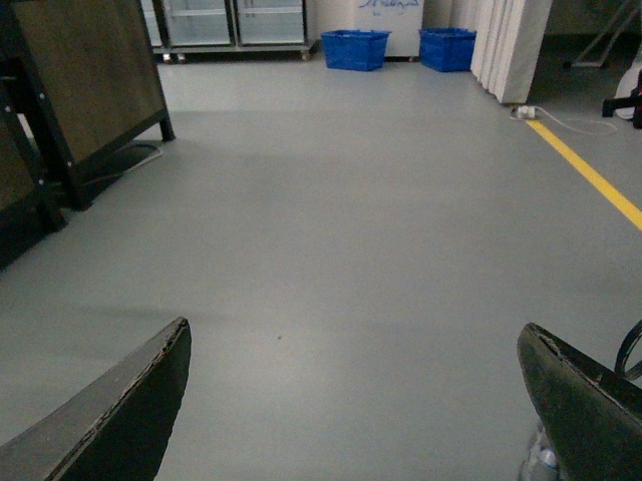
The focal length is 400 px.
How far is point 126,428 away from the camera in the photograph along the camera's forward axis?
0.072 meters

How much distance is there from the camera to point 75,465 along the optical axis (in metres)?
0.060

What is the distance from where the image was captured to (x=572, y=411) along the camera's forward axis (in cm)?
8.1

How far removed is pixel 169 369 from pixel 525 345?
0.083 m

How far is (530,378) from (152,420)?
0.085m

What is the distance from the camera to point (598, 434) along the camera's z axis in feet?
0.244

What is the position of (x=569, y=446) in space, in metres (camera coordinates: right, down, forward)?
(0.051, 0.042, 0.082)

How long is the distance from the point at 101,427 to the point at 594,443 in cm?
8.9

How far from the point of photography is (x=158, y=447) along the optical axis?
0.084 metres

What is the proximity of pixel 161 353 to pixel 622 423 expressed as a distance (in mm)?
87

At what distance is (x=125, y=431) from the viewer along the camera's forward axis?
7.2cm

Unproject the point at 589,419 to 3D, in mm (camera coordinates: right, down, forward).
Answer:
(52, 34, 76)

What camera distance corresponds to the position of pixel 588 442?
77mm

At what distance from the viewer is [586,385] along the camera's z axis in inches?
3.01

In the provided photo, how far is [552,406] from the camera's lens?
8.6 cm

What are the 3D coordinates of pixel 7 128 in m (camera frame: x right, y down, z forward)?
(-0.845, -0.313, 1.064)
